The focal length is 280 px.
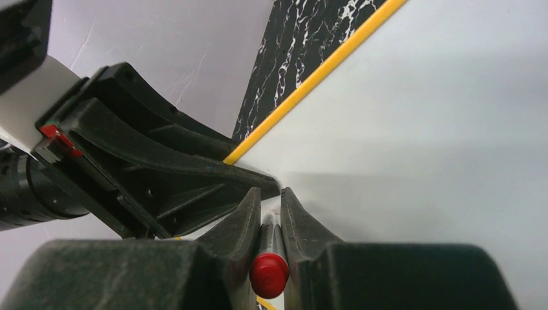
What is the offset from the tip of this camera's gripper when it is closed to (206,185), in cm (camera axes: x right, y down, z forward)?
(-4.2, -0.1, 3.0)

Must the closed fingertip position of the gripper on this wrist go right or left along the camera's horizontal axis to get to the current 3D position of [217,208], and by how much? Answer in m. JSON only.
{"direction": "left", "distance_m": 0.038}

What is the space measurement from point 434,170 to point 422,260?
149 millimetres

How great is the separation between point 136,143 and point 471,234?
0.213m

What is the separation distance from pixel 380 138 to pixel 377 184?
32 millimetres

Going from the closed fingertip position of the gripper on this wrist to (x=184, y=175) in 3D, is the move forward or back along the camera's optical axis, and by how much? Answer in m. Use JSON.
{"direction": "forward", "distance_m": 0.021}

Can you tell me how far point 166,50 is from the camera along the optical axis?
580 mm

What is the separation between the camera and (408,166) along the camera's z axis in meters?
0.163

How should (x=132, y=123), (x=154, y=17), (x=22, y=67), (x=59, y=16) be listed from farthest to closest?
(x=154, y=17) → (x=59, y=16) → (x=132, y=123) → (x=22, y=67)

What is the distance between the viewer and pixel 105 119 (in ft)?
0.461

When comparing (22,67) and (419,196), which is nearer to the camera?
(22,67)

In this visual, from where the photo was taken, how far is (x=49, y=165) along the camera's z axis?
0.445ft

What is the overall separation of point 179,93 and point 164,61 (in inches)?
2.85

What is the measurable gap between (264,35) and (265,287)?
0.684m

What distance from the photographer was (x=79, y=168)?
148mm

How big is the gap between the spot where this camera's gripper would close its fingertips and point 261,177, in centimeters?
3.3

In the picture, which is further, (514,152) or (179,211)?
(179,211)

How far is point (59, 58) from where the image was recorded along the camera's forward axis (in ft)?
1.549

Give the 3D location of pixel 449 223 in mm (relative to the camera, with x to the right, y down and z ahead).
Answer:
(113, 43, 180)

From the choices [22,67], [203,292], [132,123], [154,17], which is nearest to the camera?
[203,292]

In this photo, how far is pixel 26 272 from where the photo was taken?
0.031m

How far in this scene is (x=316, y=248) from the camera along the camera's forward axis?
2.94 inches

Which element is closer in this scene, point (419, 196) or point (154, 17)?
point (419, 196)

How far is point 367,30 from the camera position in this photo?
131 mm

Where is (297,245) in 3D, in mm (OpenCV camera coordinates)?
(6, 24, 76)

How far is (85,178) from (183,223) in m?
0.067

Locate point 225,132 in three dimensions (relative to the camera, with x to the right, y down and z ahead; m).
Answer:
(-0.122, -0.064, 0.692)
